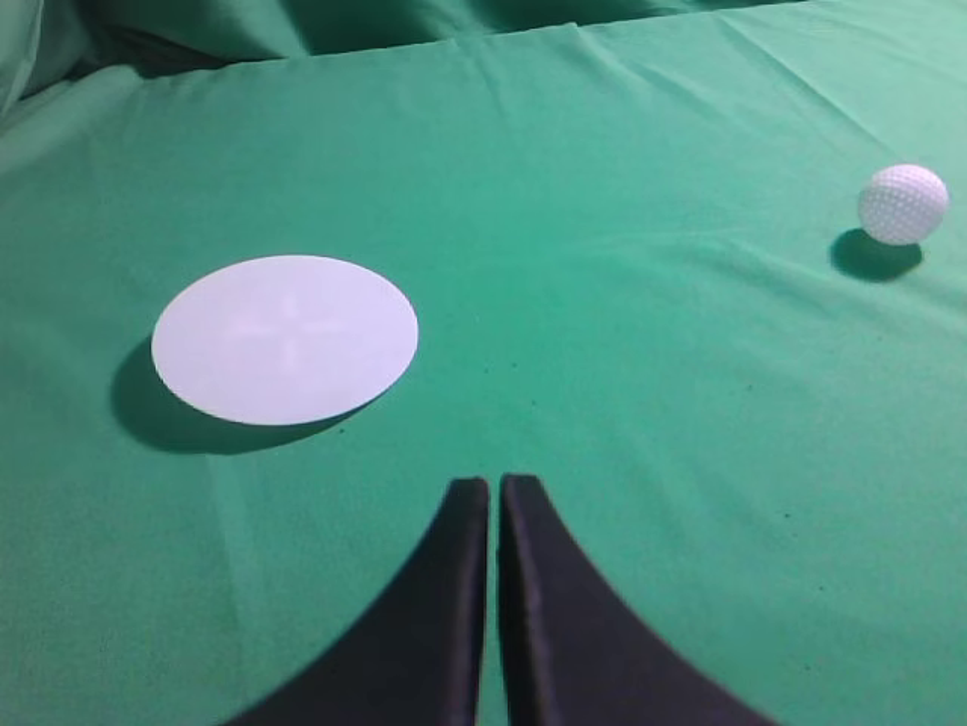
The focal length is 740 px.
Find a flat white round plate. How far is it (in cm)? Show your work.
Position in the image: (286, 339)
Edge pixels: (151, 341), (417, 341)
Span in the image = 417 − 151 = 266 px
Real span ≈ 12.0 cm
Distance = focal length × real span ÷ span in the image = 740 × 12.0 ÷ 266 = 33.4 cm
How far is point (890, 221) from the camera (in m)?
0.372
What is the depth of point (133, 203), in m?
0.470
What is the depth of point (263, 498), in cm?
28.5
